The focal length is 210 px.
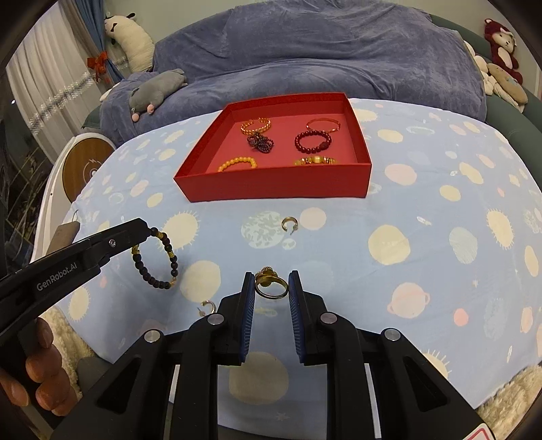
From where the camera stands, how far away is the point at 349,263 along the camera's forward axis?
0.190 meters

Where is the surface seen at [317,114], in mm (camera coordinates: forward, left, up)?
(372, -91, 228)

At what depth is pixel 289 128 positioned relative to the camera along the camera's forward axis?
1.168ft

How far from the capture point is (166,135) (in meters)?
0.489

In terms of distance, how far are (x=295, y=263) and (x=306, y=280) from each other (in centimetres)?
2.0

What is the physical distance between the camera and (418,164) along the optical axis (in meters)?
0.247

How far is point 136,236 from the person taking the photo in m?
0.131

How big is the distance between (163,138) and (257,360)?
55.9cm

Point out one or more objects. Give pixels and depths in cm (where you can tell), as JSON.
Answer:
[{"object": "gold hoop earring", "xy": [289, 224]}, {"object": "red box", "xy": [271, 183], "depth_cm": 23.6}]

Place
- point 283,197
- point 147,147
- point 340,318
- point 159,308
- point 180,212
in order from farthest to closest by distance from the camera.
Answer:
1. point 147,147
2. point 180,212
3. point 283,197
4. point 159,308
5. point 340,318

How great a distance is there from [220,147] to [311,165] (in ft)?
0.737

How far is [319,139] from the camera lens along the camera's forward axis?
318mm

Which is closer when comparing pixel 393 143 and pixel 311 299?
pixel 311 299

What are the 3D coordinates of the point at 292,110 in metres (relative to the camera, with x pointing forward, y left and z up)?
(0.375, -0.040, 0.237)

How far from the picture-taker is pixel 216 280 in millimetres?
208

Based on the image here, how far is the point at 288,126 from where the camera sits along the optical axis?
0.361 metres

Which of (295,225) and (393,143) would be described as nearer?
(295,225)

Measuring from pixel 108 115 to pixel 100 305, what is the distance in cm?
130.2
